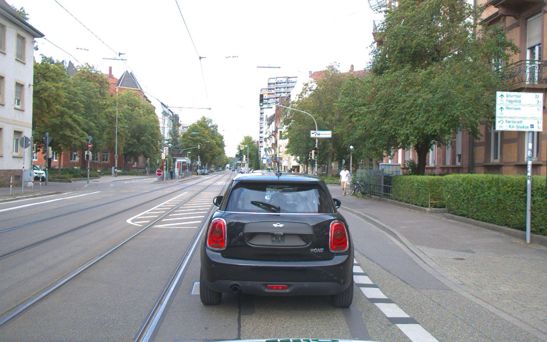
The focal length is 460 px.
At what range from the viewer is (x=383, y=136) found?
18.2m

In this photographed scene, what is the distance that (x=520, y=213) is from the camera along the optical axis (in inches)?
398

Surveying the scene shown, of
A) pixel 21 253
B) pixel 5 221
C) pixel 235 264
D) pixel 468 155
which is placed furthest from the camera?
pixel 468 155

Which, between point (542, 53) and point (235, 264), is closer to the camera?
point (235, 264)

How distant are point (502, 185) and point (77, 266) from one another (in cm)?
918

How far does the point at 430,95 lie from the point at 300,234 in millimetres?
13256

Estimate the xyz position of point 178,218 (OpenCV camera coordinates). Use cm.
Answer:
(-304, 147, 1405)

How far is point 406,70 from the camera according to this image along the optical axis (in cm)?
1754

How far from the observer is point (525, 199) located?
9.86m

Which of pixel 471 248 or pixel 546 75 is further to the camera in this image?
pixel 546 75

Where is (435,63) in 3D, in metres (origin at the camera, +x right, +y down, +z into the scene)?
(6.74, -4.27, 19.66)

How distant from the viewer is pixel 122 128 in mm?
70242

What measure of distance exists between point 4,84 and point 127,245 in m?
24.6

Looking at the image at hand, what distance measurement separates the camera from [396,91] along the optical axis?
1778cm

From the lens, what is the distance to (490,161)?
21.7 metres

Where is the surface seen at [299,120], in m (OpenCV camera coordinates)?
(2.47, -5.22, 52.91)

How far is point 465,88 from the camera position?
661 inches

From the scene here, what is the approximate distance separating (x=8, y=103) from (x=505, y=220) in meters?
29.0

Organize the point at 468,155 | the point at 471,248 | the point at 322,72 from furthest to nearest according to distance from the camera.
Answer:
the point at 322,72 > the point at 468,155 > the point at 471,248

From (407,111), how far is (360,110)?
2.82 m

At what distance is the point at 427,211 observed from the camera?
1585cm

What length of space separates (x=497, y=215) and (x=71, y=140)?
159ft

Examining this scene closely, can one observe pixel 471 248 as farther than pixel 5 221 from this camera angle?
No
